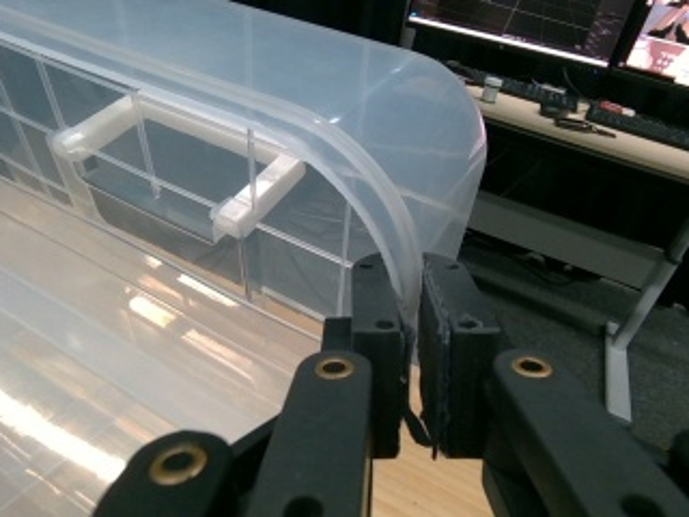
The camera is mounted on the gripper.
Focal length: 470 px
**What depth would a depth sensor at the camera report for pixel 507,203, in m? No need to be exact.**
1.6

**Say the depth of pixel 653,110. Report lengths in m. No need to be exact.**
1.4

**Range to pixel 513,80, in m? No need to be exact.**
1.4

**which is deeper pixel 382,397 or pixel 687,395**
pixel 687,395

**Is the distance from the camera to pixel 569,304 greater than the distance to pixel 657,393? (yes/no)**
Yes.

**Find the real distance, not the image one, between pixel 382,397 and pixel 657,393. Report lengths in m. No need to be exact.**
1.7

